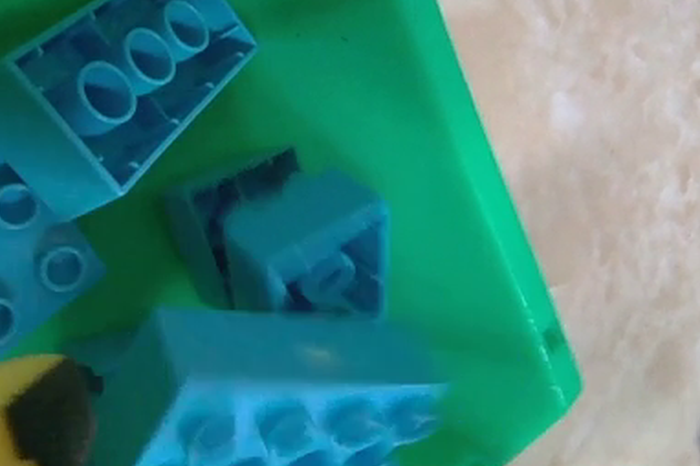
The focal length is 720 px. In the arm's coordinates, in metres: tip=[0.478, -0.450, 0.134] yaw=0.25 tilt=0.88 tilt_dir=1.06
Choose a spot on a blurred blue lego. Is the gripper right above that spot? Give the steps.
Blurred blue lego: at (272, 422)
Where the gripper would land: (230, 350)
Offset right in the picture ≈ 0.010 m
Offset up in the picture ≈ -0.015 m
Picture right, in the arm's axes = (cos(yaw), sin(yaw)) = (cos(0.25), sin(0.25)) = (0.969, 0.247)
Picture up, in the arm's axes = (-sin(yaw), cos(yaw)) = (-0.247, 0.969)
Move = offset right × picture right + offset up × picture up = 0.010 × (0.969, 0.247) + (-0.015) × (-0.247, 0.969) = (0.013, -0.012) m
New position = tip + move = (0.478, -0.450) + (0.013, -0.012) = (0.491, -0.462) m
Distance to move = √(0.013² + (-0.012)²) = 0.018 m
Lined up (within 0.02 m)? 0.018 < 0.02, so yes
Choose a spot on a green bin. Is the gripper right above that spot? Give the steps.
Green bin: at (435, 54)
Where the gripper would land: (230, 350)
Offset right in the picture ≈ 0.035 m
Offset up in the picture ≈ 0.056 m
Picture right, in the arm's axes = (cos(yaw), sin(yaw)) = (cos(0.25), sin(0.25)) = (0.969, 0.247)
Picture up, in the arm's axes = (-sin(yaw), cos(yaw)) = (-0.247, 0.969)
Move = offset right × picture right + offset up × picture up = 0.035 × (0.969, 0.247) + 0.056 × (-0.247, 0.969) = (0.020, 0.063) m
New position = tip + move = (0.478, -0.450) + (0.020, 0.063) = (0.498, -0.387) m
Distance to move = √(0.020² + 0.063²) = 0.066 m
Lined up (within 0.02 m)? 0.066 ≥ 0.02, so no
